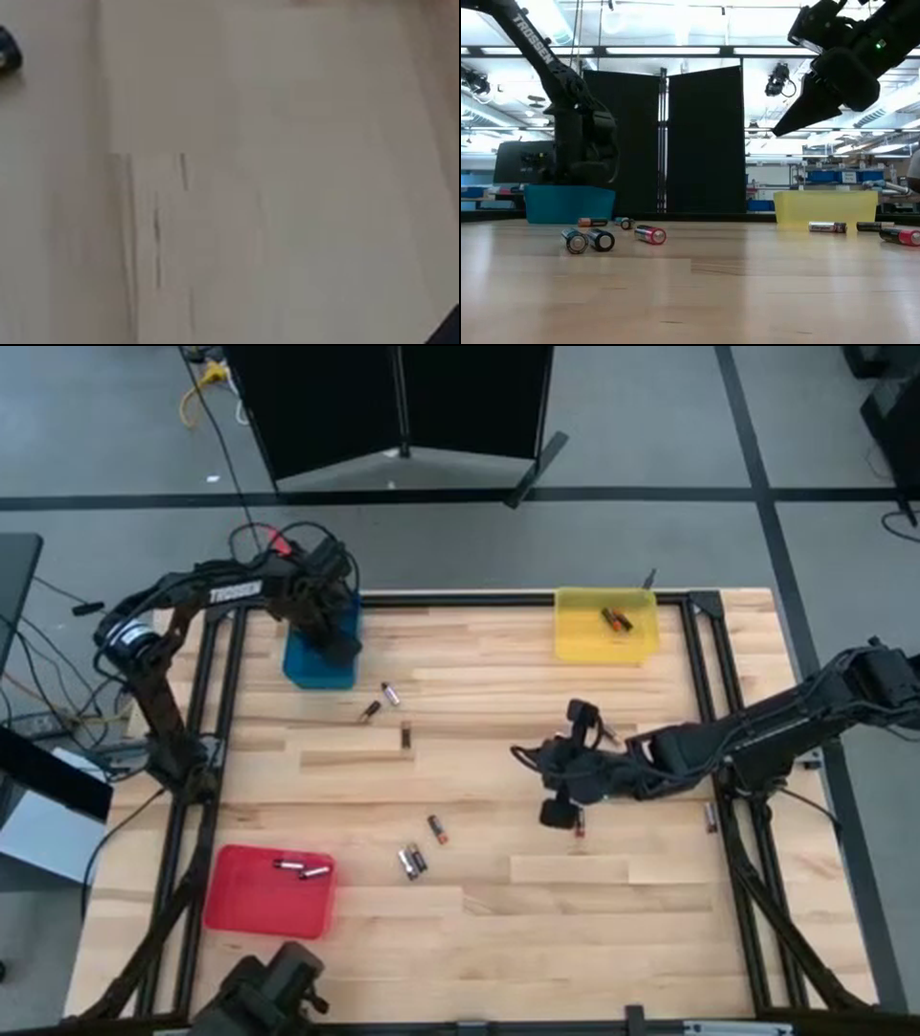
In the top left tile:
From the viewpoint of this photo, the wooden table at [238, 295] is 237 millimetres away.
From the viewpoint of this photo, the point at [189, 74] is 278 millimetres away.
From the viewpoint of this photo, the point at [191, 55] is 283 millimetres away.
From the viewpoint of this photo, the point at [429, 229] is 256 millimetres away.
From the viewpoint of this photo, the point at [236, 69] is 282 millimetres away.
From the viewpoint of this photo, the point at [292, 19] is 299 millimetres away.
